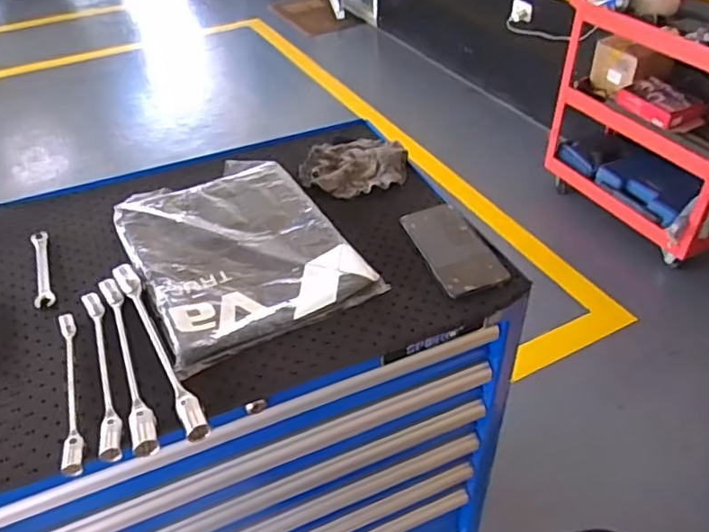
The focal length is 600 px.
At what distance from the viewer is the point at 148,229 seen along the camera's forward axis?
77.6cm

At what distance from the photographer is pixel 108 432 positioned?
545 mm

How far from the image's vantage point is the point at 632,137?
212.9 cm

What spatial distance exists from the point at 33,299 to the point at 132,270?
0.117 meters

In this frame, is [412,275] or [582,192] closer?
[412,275]

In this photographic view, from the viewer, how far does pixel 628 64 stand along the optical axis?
6.899 feet

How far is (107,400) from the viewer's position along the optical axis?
0.582 m

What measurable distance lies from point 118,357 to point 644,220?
79.22 inches

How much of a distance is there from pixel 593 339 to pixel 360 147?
1310 millimetres

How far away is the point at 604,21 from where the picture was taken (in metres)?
2.046

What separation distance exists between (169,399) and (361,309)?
0.224 metres

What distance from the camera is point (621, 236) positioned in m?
2.327

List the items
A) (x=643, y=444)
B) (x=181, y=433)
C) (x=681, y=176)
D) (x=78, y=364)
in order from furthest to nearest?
(x=681, y=176)
(x=643, y=444)
(x=78, y=364)
(x=181, y=433)

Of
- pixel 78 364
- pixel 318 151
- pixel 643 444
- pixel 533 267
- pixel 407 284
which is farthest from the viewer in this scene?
pixel 533 267

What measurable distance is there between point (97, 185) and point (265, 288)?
379 mm

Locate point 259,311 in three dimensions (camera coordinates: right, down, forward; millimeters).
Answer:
(-105, 50, 667)

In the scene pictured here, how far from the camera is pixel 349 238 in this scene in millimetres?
770

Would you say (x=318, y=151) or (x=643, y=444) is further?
(x=643, y=444)

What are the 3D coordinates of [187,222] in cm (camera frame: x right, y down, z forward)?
(-21.7, -5.6, 78.6)

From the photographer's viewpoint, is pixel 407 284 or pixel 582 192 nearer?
pixel 407 284

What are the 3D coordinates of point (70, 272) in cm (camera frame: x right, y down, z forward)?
(-34.9, 0.8, 74.3)

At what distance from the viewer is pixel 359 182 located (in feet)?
2.819

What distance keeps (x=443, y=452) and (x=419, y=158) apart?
1920 millimetres
